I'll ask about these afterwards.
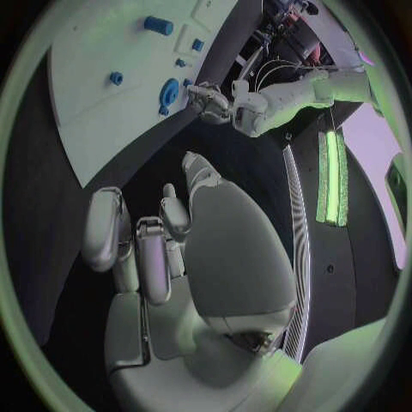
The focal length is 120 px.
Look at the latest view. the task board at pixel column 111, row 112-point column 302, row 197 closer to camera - the task board at pixel column 111, row 112
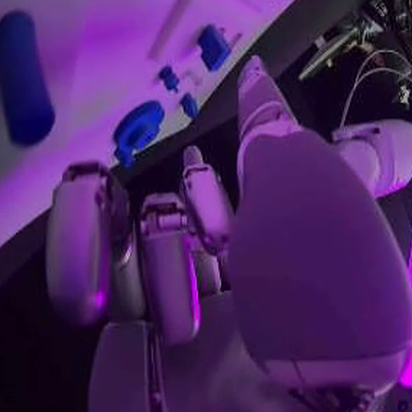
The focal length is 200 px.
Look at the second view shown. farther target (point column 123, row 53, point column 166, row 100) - point column 166, row 100
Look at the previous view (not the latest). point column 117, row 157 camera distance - 0.21 metres
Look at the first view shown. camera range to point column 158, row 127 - 0.31 metres
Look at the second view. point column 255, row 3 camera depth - 0.14 metres
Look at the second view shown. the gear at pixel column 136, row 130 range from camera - 0.20 metres
